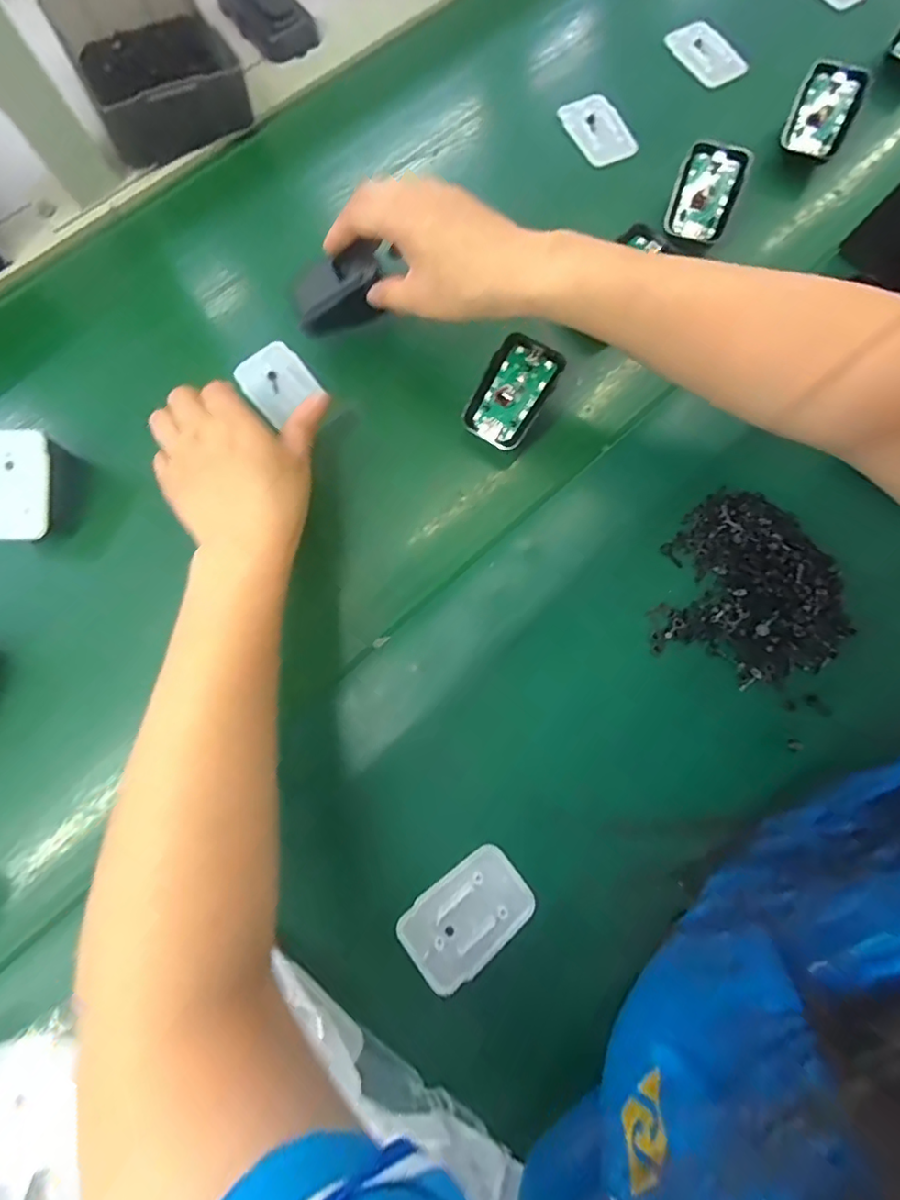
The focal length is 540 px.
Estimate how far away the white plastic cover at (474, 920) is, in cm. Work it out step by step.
Opposite edges: (414, 964), (521, 875)
Real size ≈ 7.6 cm
Apparent size = √((521 - 414)² + (964 - 875)²) = 139 px
Depth = focal length · real size / apparent size = 540 · 7.6 / 139 = 29.5 cm
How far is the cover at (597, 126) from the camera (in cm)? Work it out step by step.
Opposite edges: (577, 100), (618, 162)
Real size ≈ 6.2 cm
Apparent size = √((618 - 577)² + (162 - 100)²) = 74 px
Depth = focal length · real size / apparent size = 540 · 6.2 / 74 = 45.2 cm
